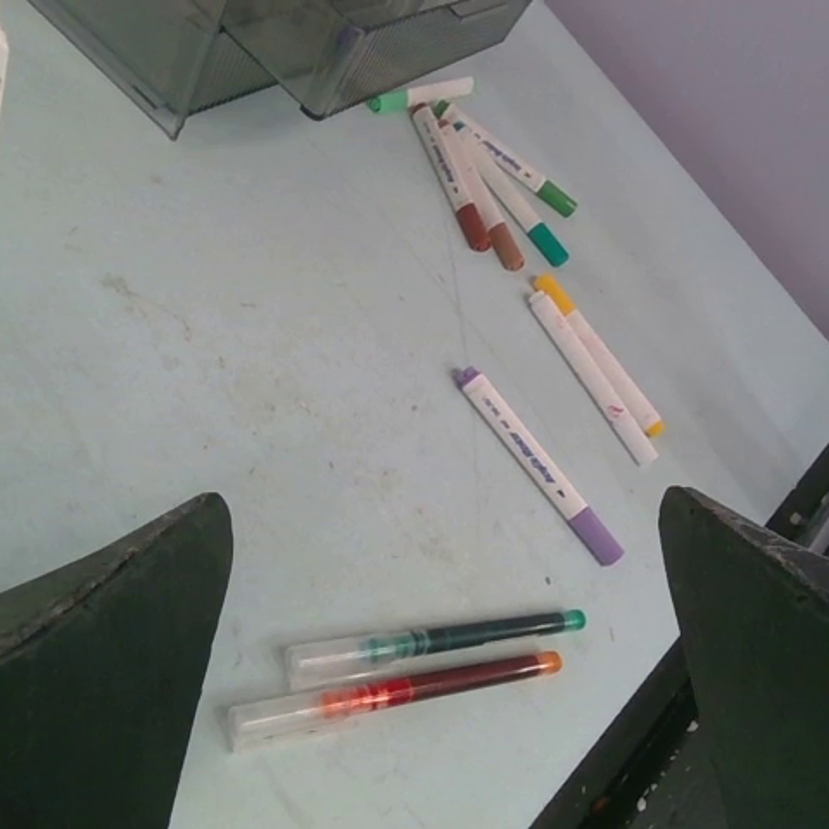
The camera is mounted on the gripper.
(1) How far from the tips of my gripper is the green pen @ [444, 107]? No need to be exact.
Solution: Looks like 17 in.
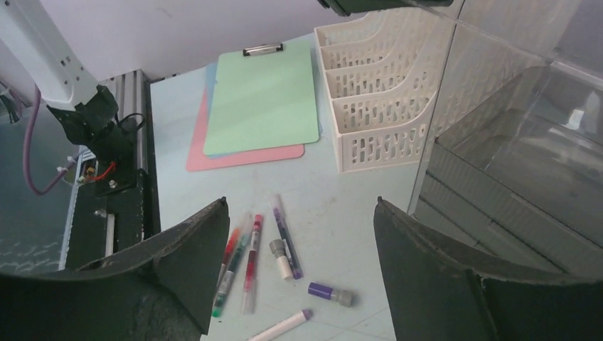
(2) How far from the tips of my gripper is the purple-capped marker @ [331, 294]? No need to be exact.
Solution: Looks like 10 in.
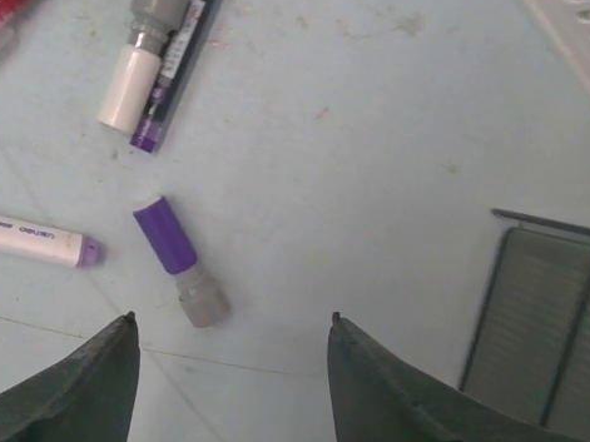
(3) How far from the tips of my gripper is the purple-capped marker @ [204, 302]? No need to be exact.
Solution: Looks like 3 in.
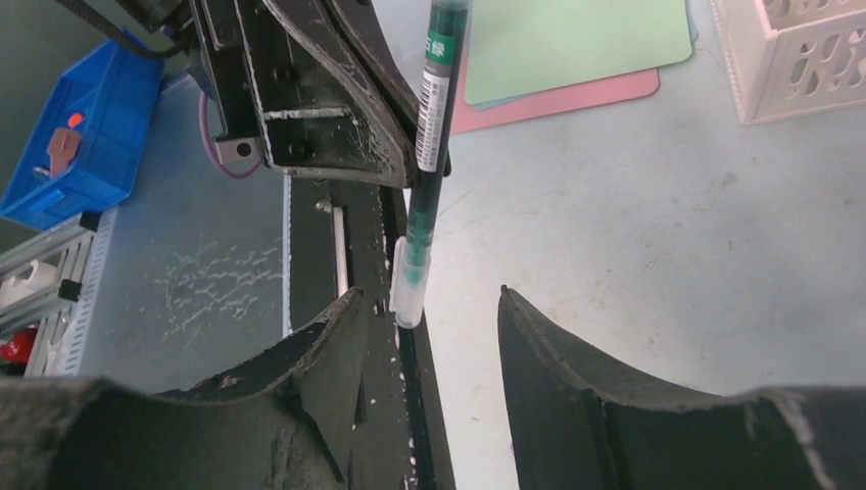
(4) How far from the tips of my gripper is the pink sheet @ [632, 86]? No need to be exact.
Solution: Looks like 14 in.
